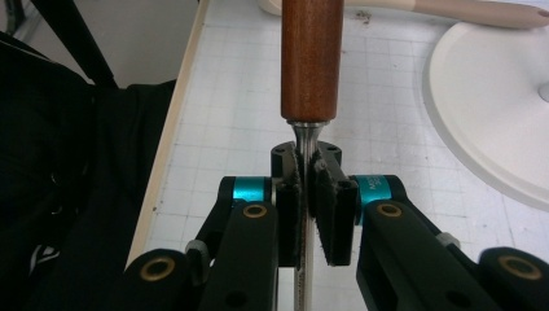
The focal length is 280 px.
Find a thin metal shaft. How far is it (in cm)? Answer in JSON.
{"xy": [306, 130], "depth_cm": 9.3}
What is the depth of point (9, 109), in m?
0.285
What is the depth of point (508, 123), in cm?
23.6
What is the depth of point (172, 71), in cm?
106.2
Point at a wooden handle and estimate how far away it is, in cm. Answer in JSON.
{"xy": [311, 16], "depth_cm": 7.9}
